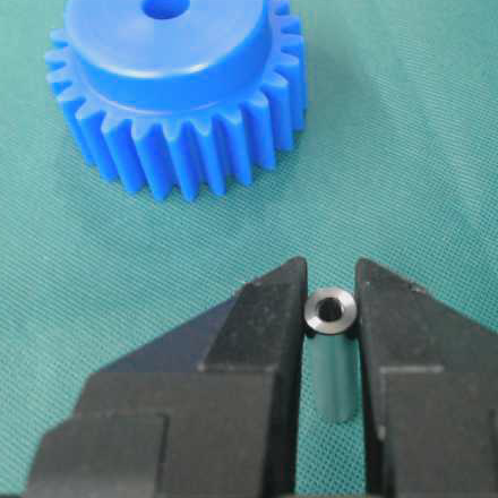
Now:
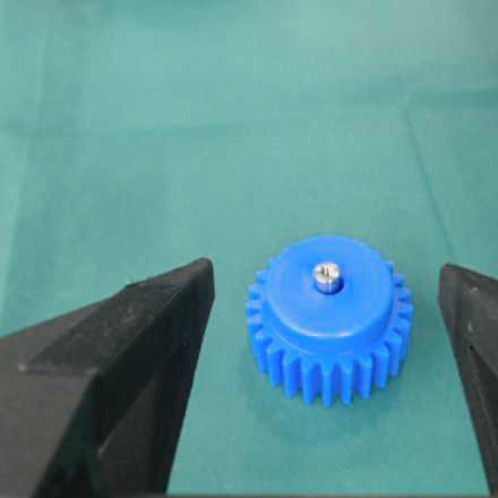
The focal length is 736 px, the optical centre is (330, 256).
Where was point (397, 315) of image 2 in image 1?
[280, 50]
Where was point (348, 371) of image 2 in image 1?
[205, 133]
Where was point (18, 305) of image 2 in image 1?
out of view
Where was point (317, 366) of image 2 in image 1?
[156, 128]
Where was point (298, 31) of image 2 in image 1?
out of view
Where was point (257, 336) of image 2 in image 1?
[62, 98]
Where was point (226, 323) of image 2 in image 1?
[38, 105]
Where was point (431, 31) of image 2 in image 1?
out of view
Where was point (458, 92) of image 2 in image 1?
out of view
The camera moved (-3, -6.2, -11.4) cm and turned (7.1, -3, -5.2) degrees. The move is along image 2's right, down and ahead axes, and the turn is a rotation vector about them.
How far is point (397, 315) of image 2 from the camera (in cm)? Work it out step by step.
Same point in image 1: (280, 50)
Lens distortion: small
With the camera's turn undone = (280, 50) rotated by (-7.1, 3, 5.2) degrees = (334, 144)
Disparity in y = 144 - 315 = -171 px
Pixels from centre = 144 - 256 = -112 px
Depth = (focal length * move down - pixels from centre * move ahead) / disparity = (736 * (-6.2) - (-112) * (-11.4)) / (-171) = (-4563.2 - 1276.8) / (-171) = -5840 / (-171) = 34.2 cm
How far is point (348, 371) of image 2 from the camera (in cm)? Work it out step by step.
Same point in image 1: (205, 133)
Lens distortion: small
With the camera's turn undone = (205, 133) rotated by (-7.1, 3, 5.2) degrees = (253, 217)
Disparity in y = 217 - 371 = -154 px
Pixels from centre = 217 - 256 = -39 px
Depth = (focal length * move down - pixels from centre * move ahead) / disparity = (736 * (-6.2) - (-39) * (-11.4)) / (-154) = (-4563.2 - 444.6) / (-154) = -5007.8 / (-154) = 32.5 cm
